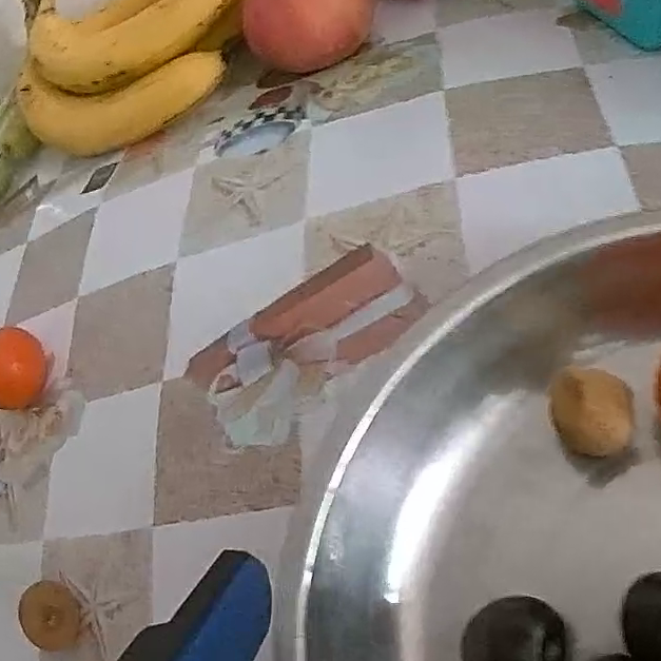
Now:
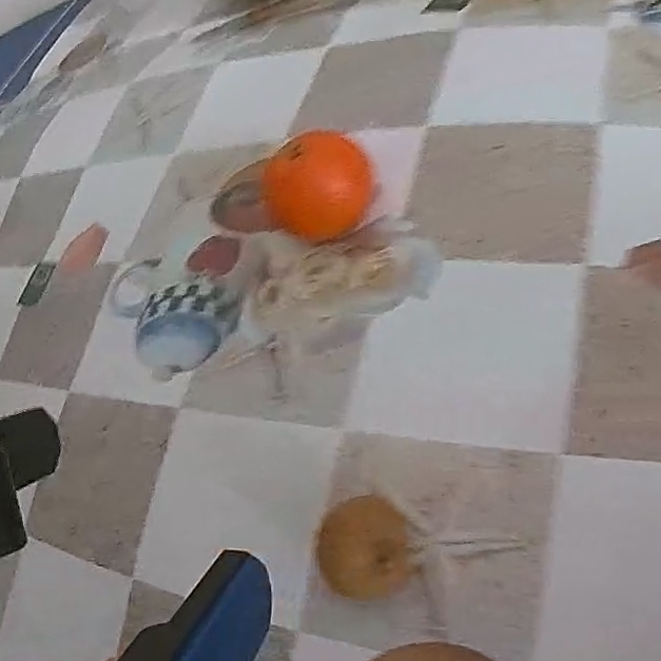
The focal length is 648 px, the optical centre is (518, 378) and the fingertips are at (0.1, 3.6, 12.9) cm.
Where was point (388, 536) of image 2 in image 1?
[49, 604]
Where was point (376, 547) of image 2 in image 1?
[43, 612]
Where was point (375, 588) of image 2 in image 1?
[52, 641]
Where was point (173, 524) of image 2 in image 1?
out of view
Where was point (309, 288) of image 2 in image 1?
[19, 444]
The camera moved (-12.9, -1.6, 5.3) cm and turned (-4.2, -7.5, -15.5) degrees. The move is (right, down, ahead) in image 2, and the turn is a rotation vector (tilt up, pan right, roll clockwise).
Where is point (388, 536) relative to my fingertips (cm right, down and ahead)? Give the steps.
Match in image 1: (49, 604)
Lens distortion: too large to triangulate
Estimated depth: about 15.5 cm
Right of the camera: about -3.2 cm
Down from the camera: about 3.9 cm
Offset = (right, down, depth) - fingertips = (-3.2, 3.9, 15.5) - (0.1, 3.6, 12.9) = (-3.3, 0.3, 2.6) cm
Would closing now pinch that exact spot? no
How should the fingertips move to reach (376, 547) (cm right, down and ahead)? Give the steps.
Match in image 1: (43, 612)
Lens distortion: too large to triangulate
Estimated depth: about 15.3 cm
Right of the camera: about -3.5 cm
Down from the camera: about 4.2 cm
Offset = (right, down, depth) - fingertips = (-3.5, 4.2, 15.3) - (0.1, 3.6, 12.9) = (-3.6, 0.6, 2.4) cm
Would closing now pinch that exact spot? no
